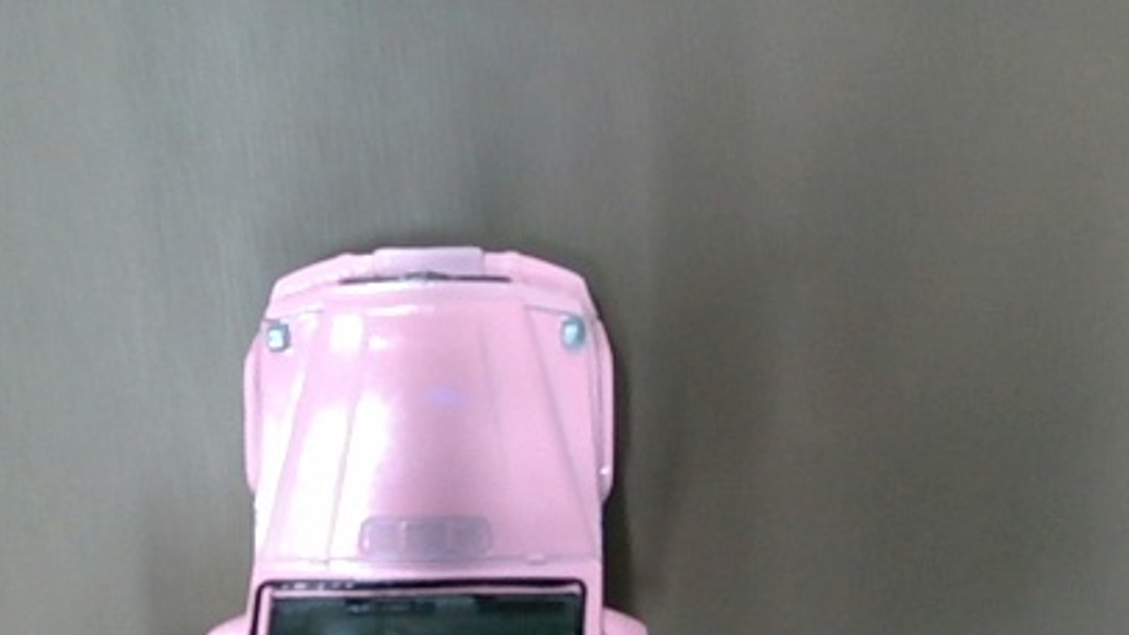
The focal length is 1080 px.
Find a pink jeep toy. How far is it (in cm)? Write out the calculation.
Position in the image: (425, 384)
Endpoints: (247, 473), (610, 465)
Size in the image = sqrt((610 - 247)**2 + (473 - 465)**2) = 363 px
Real size ~ 4.8 cm
Depth = focal length * real size / size in the image = 1080 * 4.8 / 363 = 14.3 cm
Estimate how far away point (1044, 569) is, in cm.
17.3
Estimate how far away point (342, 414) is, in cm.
13.8
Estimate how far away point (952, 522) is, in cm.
17.2
